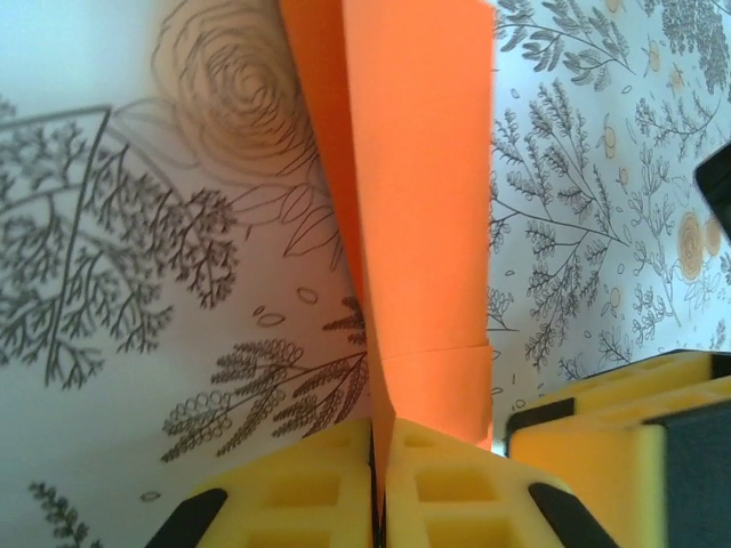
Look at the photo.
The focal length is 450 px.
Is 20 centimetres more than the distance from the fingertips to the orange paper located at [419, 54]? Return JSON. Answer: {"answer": true}
